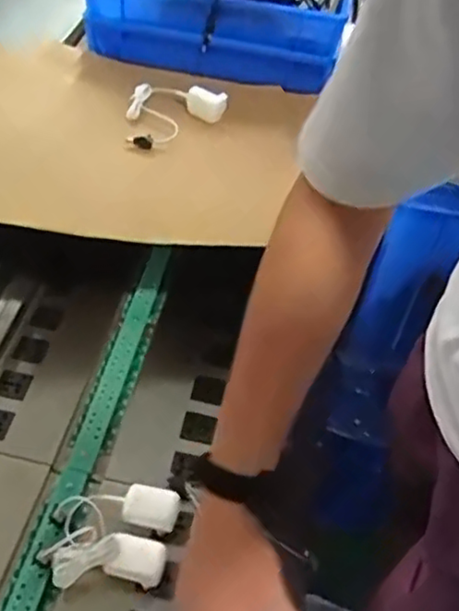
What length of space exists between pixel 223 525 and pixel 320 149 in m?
0.286

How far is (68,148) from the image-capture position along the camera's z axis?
1052mm

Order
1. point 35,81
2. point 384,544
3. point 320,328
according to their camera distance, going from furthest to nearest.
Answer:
point 384,544 → point 35,81 → point 320,328

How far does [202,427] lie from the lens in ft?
2.729

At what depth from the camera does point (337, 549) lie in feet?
3.861

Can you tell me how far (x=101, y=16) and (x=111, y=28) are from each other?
0.024 metres

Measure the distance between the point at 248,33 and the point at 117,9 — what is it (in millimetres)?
222

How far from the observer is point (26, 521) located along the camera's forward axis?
732 mm

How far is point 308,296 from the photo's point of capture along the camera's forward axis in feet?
1.698

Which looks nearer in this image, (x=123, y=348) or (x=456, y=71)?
(x=456, y=71)

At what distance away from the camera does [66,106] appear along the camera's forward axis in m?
1.036

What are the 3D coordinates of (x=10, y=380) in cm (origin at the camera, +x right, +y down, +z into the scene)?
(-28.7, 9.9, 84.8)

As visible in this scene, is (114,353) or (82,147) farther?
(82,147)

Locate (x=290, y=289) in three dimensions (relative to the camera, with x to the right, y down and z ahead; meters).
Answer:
(0.048, -0.013, 0.517)

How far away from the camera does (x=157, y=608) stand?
0.675 metres

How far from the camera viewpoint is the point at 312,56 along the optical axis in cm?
106.3

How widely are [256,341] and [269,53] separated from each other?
27.61 inches

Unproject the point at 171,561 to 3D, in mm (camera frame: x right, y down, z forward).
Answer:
(-63, 279, 708)

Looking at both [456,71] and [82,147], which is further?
[82,147]

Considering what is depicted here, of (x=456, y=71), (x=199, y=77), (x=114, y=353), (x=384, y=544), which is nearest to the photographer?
(x=456, y=71)

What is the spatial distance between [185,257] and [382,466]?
52.4 cm

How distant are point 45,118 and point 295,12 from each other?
42.7 cm

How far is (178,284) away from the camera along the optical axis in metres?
1.025
